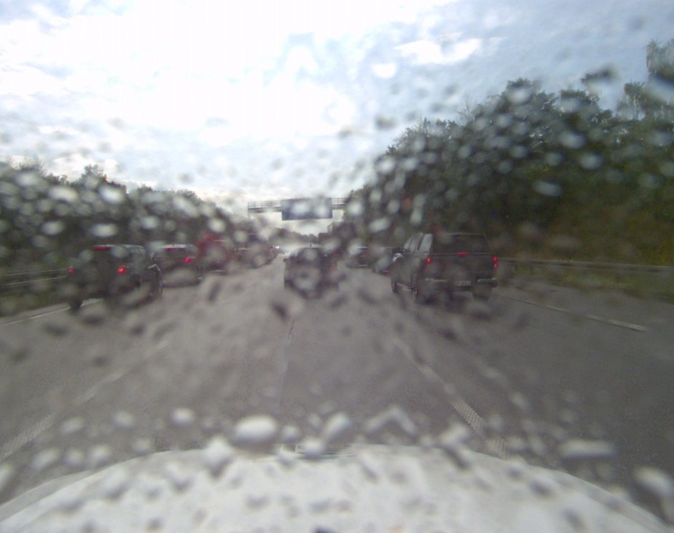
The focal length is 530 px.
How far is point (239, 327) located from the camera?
965 cm

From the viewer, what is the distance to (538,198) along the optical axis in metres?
35.4

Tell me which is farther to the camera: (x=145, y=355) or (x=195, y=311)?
(x=195, y=311)

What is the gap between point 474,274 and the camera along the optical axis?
12941mm

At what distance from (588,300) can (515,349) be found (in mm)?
7290

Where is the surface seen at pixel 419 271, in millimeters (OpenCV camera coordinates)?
(1939, 93, 12956)

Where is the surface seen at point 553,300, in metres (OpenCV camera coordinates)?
(5.53, 0.83, 14.20)

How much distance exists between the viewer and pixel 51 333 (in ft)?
31.0

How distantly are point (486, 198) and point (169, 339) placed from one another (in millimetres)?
35295

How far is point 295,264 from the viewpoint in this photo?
53.8 feet

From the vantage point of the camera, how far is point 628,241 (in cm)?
2751

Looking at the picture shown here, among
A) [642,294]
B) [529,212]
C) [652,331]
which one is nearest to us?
[652,331]

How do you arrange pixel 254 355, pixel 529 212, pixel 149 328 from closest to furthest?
pixel 254 355, pixel 149 328, pixel 529 212

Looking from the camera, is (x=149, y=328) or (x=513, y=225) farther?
(x=513, y=225)

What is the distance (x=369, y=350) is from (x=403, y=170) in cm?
5715

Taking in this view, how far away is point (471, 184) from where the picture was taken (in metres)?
40.1

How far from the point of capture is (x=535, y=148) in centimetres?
3924

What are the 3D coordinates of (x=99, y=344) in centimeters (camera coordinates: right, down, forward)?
(-392, 126, 852)

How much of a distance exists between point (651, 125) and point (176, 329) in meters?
57.2

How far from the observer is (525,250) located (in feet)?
111

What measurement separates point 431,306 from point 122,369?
7.99m

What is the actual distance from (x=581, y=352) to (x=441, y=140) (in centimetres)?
5332

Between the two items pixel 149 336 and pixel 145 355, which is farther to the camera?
pixel 149 336
